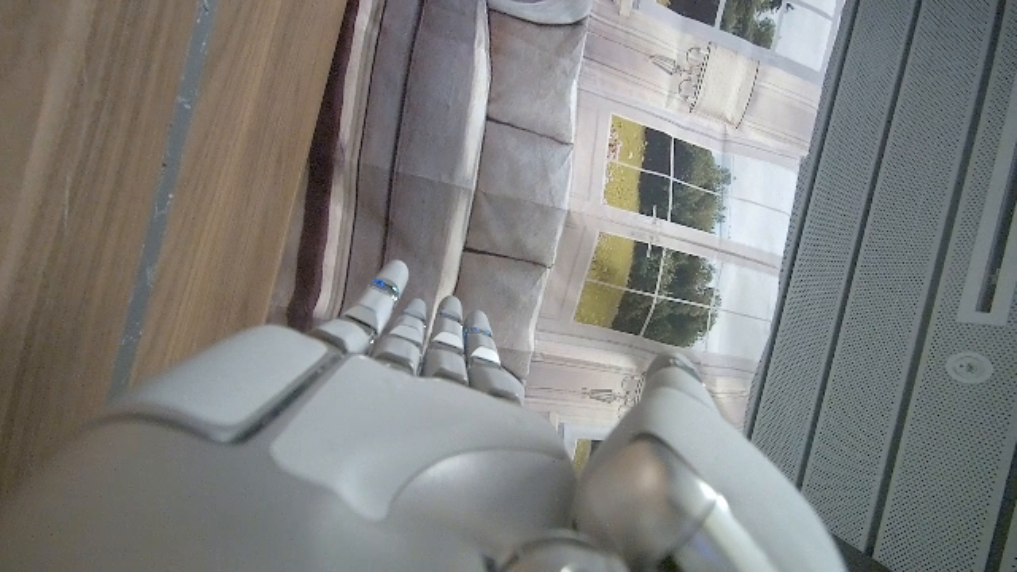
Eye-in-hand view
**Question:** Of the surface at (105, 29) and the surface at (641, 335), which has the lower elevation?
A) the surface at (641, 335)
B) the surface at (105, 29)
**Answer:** B

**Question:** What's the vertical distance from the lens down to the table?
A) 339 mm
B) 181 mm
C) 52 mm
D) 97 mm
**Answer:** B

